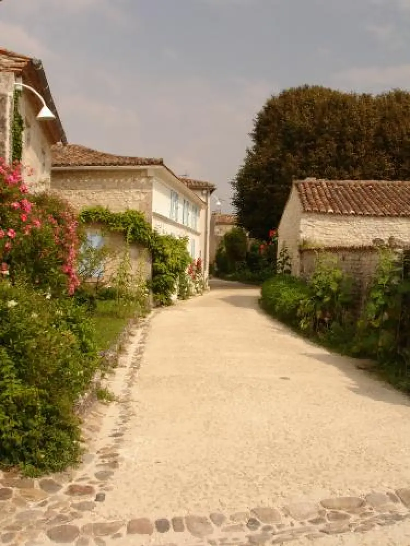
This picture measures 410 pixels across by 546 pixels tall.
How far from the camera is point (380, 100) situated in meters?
28.5

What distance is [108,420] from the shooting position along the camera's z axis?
5930mm

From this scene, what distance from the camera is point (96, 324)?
1080 centimetres

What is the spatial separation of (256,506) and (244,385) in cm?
337

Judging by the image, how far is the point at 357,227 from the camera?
1744 cm

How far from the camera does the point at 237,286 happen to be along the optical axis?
3059 cm

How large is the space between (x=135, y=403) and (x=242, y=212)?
2476 centimetres

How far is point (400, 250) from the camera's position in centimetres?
1008

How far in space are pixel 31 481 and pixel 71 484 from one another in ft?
1.03

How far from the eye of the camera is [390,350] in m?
8.52

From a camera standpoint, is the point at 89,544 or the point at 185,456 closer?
the point at 89,544

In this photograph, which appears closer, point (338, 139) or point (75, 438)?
point (75, 438)

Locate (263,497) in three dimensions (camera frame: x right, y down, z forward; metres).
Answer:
(0.45, 1.76, 4.08)

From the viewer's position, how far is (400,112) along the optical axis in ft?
90.5

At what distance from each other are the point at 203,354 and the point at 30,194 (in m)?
4.18

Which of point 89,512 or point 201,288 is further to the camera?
point 201,288

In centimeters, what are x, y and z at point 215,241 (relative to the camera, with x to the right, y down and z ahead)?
(97, -302, 5025)

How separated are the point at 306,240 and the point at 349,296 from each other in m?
6.04

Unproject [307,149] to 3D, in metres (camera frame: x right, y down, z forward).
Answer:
(5.46, -6.56, 27.81)

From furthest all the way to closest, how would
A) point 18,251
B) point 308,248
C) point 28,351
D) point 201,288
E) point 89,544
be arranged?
point 201,288 > point 308,248 > point 18,251 > point 28,351 > point 89,544

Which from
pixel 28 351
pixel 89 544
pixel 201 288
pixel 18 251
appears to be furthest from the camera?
pixel 201 288

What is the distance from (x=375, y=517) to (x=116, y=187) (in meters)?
15.7

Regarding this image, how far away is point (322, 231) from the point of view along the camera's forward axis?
57.2ft
